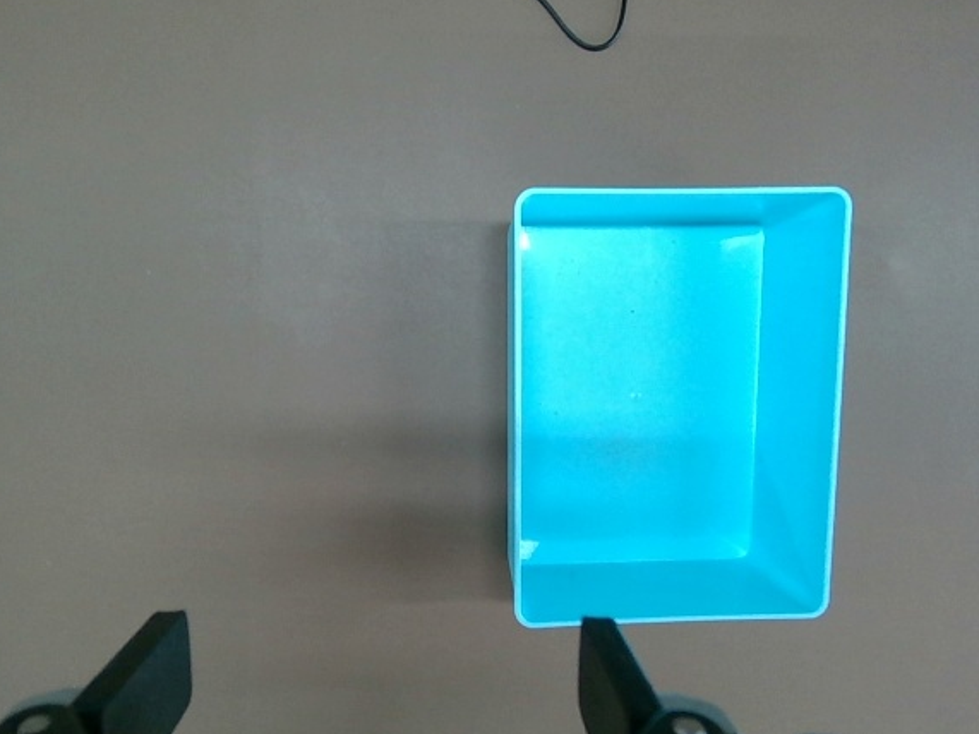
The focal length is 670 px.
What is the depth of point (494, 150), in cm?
55.5
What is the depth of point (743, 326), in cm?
57.6
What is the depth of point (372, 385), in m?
0.572
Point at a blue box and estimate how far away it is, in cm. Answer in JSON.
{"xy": [679, 312], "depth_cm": 57.3}
